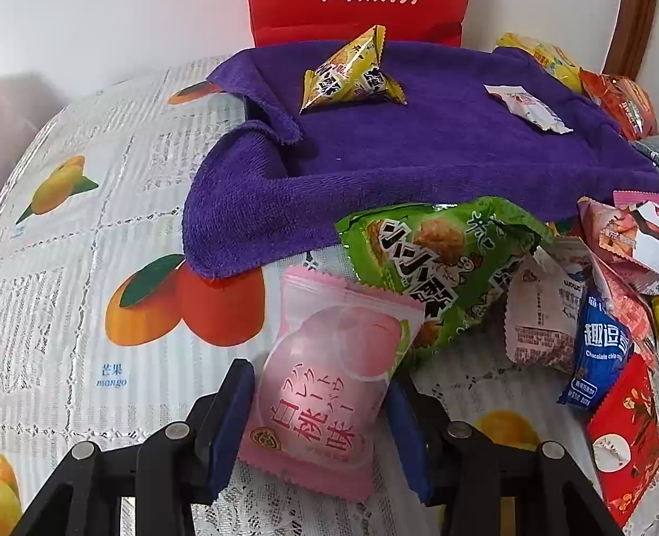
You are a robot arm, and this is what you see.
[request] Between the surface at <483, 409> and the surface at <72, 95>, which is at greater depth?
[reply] surface at <72, 95>
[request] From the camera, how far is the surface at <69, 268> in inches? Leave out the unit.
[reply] 5.9
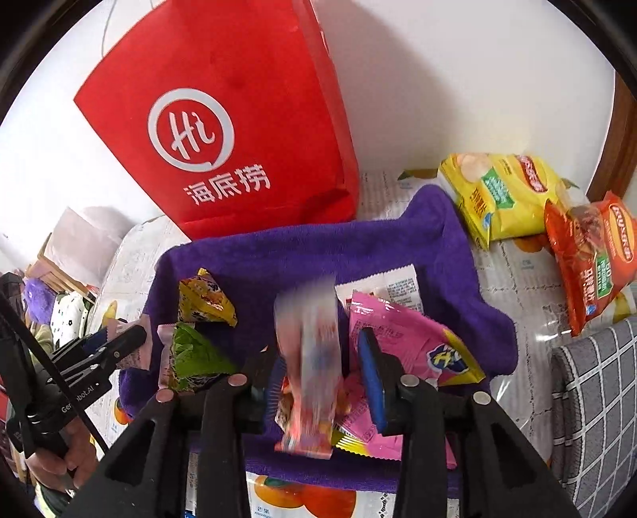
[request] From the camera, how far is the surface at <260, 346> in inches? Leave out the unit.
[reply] 8.2
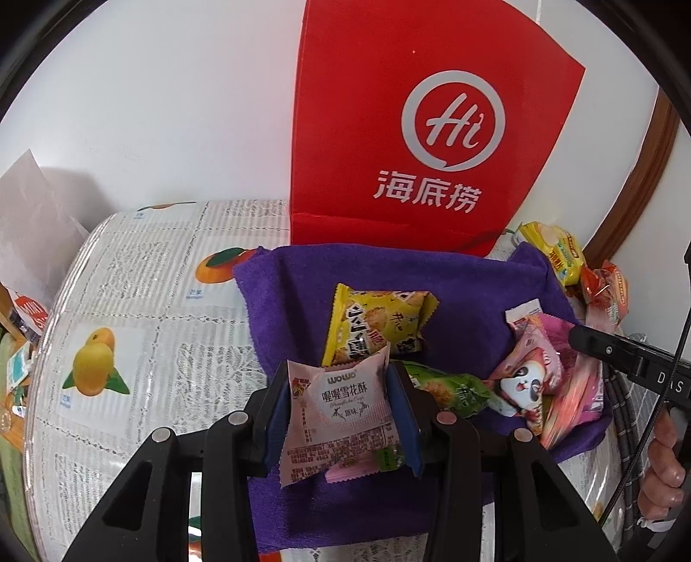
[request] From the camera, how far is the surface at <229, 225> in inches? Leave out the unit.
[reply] 10.7
